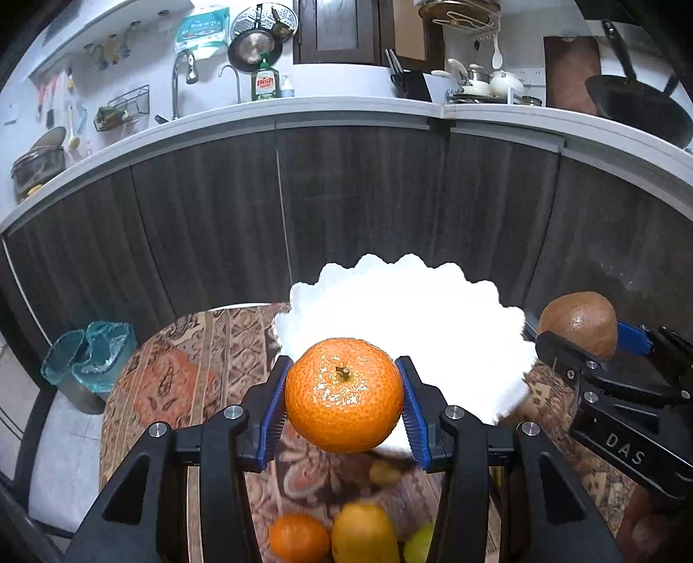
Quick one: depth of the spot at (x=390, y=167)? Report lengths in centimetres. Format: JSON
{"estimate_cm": 63.2}

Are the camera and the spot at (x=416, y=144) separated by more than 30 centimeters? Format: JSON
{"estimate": true}

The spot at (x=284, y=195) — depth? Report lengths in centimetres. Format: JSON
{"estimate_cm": 62.1}

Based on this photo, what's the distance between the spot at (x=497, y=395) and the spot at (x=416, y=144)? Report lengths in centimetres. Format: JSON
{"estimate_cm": 63.2}

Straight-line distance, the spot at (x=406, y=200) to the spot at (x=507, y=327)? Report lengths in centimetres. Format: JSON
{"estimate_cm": 51.8}

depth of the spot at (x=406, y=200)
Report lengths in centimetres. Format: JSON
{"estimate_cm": 69.4}

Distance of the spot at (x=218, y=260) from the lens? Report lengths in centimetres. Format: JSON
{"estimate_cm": 67.5}

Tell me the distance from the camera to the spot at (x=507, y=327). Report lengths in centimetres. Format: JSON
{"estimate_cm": 27.2}

